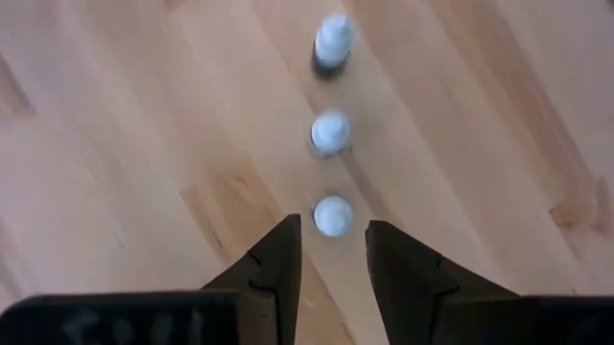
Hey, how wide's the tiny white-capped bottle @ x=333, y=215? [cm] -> 1.8 centimetres
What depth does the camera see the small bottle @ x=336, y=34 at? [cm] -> 13.6 centimetres
